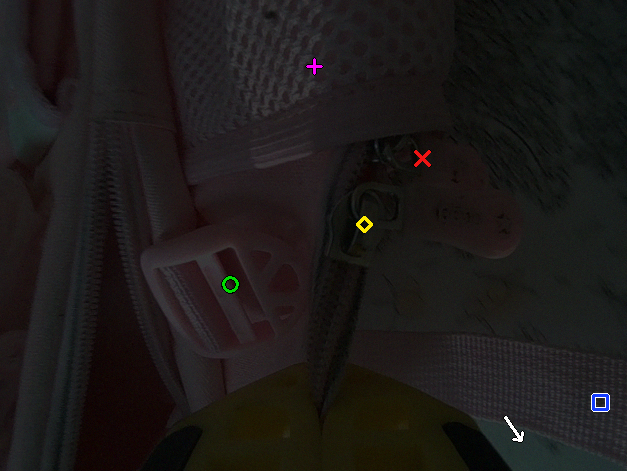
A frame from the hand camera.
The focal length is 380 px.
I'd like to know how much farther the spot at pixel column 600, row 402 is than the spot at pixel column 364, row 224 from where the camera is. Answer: It's 2 cm deeper.
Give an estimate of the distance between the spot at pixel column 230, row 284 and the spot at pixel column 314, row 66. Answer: Estimated: 5 cm.
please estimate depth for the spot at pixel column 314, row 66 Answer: About 7 cm.
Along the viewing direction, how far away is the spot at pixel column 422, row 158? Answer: Somewhere near 8 cm.
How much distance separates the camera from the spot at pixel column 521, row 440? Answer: 11 cm.
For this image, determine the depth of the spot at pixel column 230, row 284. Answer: Close to 9 cm.
